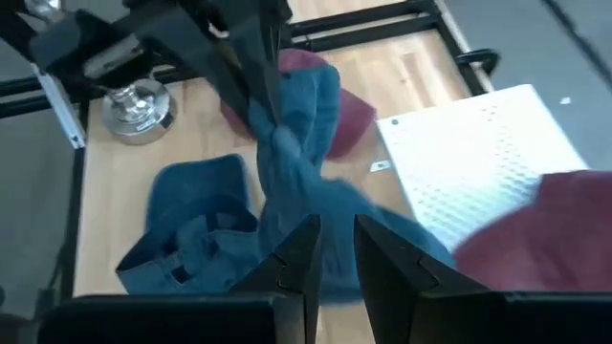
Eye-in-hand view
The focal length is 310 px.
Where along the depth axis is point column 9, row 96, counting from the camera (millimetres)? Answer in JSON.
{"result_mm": 627}

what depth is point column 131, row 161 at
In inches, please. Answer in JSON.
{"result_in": 22.3}

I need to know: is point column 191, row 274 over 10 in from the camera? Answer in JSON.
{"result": true}

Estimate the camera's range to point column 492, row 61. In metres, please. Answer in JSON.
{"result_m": 0.596}

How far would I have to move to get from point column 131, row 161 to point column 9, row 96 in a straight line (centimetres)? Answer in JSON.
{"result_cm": 32.2}

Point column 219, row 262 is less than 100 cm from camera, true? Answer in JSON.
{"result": true}

